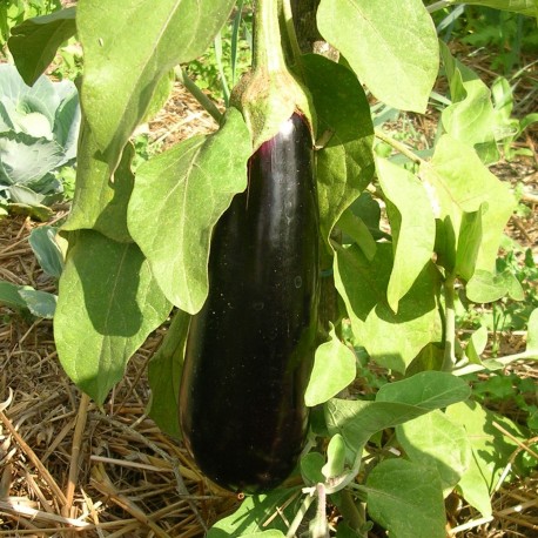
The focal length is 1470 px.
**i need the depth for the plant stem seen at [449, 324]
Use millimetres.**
around 925 millimetres

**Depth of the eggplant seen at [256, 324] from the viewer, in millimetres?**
around 836 millimetres

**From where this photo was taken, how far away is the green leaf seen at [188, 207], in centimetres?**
around 73 centimetres

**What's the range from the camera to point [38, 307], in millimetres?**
around 1212 millimetres

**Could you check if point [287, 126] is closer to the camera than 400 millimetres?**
no

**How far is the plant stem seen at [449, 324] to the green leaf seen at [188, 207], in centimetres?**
around 26 centimetres

